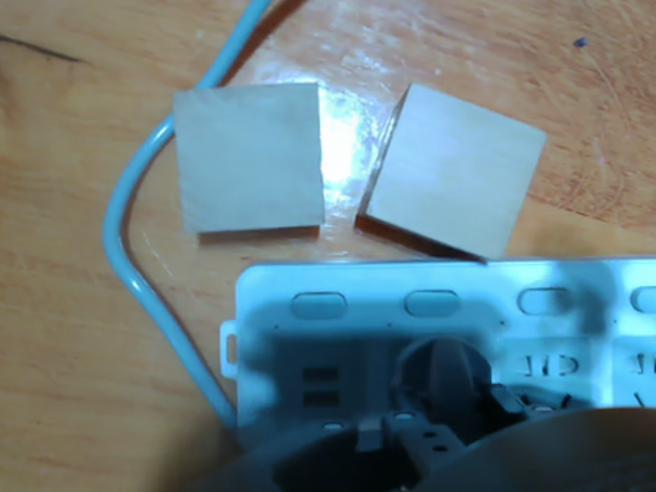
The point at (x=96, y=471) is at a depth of 28 cm.
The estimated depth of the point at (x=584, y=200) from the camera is 28 cm.
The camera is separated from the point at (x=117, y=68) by 27 cm.
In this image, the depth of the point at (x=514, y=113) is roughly 28 cm.
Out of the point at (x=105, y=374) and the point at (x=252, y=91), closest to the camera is the point at (x=252, y=91).
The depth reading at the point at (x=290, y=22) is 27 cm.
